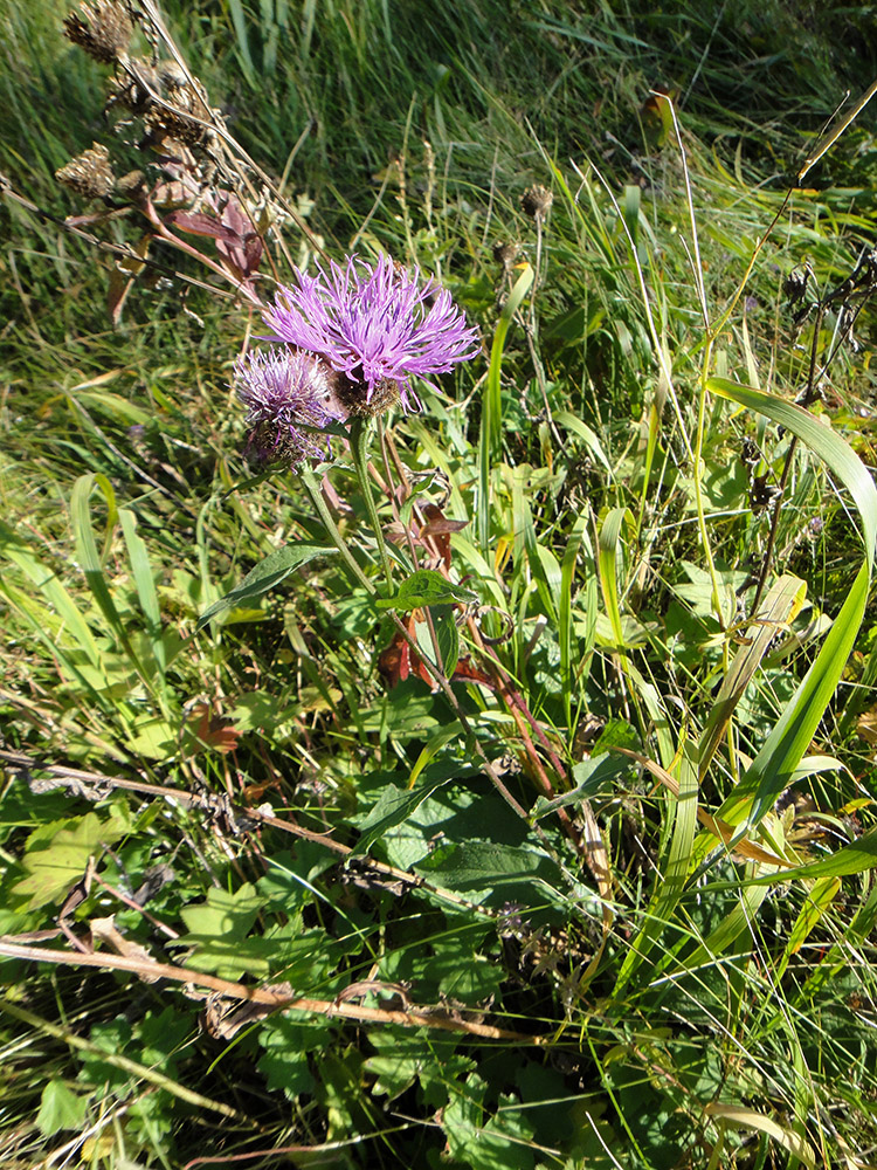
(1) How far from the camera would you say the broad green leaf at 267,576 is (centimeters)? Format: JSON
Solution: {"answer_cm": 23.6}
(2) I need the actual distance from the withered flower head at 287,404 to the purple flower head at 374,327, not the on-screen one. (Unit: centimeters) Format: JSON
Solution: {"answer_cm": 3.0}
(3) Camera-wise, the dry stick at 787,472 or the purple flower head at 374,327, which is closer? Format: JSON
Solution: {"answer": "purple flower head"}
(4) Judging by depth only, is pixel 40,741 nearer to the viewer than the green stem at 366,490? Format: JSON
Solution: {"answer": false}
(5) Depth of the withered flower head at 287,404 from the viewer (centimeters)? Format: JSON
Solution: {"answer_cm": 25.2}
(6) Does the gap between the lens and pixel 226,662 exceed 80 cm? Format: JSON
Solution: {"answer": false}
